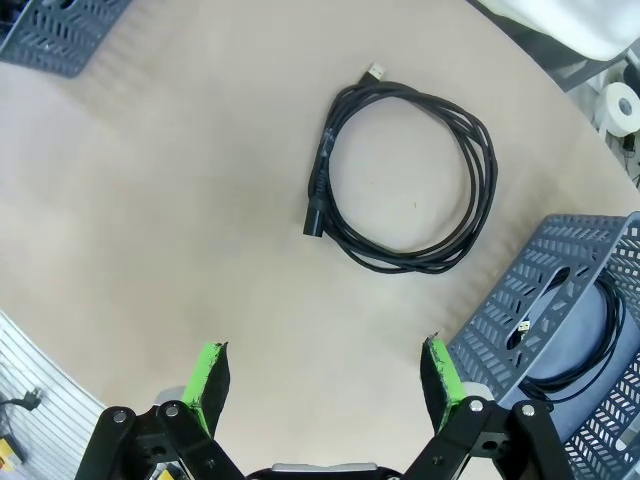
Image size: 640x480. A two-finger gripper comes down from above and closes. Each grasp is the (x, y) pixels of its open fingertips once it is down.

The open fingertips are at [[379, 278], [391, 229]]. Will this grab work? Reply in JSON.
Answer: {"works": true}

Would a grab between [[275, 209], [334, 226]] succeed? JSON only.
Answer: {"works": false, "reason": "off_balance"}

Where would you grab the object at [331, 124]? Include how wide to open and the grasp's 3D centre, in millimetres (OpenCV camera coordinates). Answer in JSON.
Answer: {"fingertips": [[455, 174], [500, 192]], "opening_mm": 50, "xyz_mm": [145, -59, 306]}

